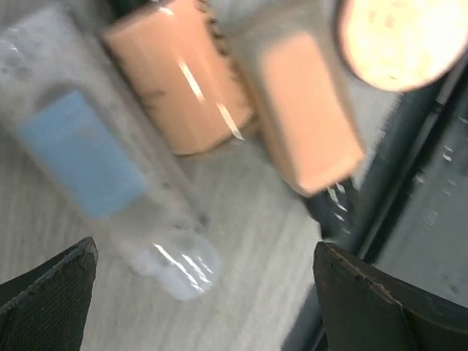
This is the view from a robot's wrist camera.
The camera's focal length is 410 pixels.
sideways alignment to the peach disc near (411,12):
right by 80 mm
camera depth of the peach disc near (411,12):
160 mm
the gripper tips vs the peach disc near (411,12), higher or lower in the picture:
lower
